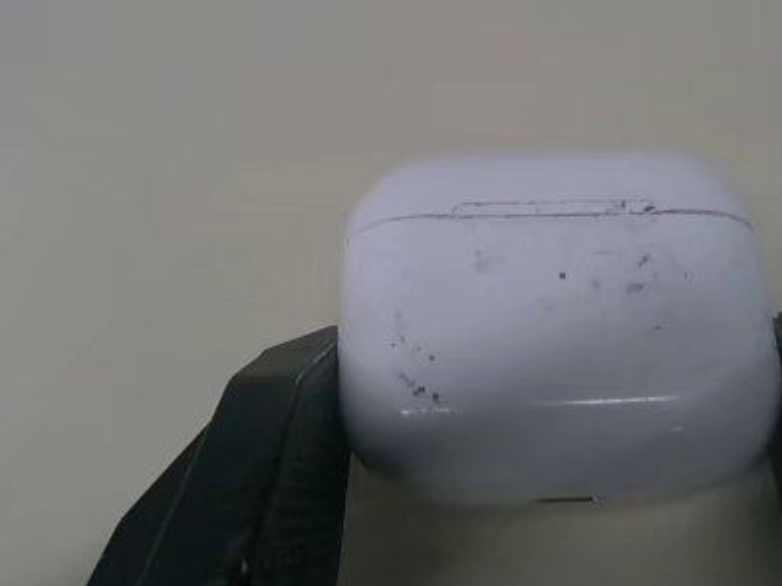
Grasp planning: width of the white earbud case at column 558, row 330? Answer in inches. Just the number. 1.9
